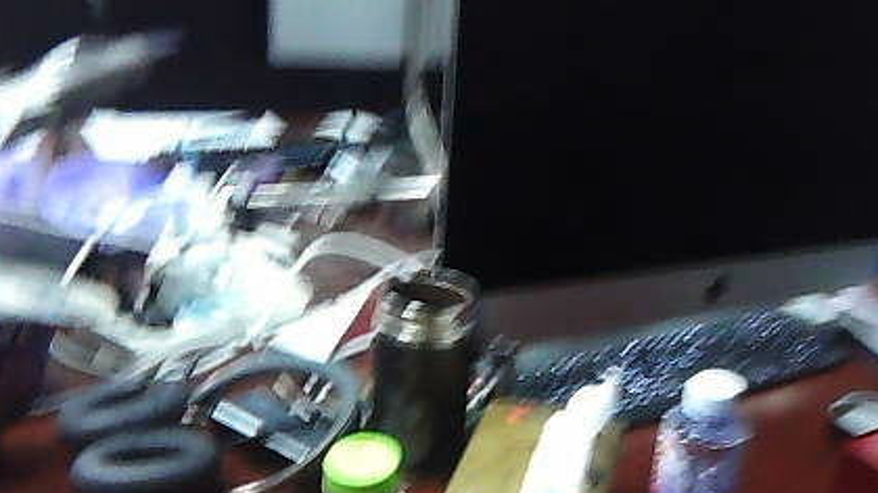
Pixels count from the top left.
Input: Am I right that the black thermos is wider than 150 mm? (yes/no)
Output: No
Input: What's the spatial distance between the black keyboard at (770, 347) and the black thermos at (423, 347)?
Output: 502 mm
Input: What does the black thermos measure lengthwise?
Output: 166 mm
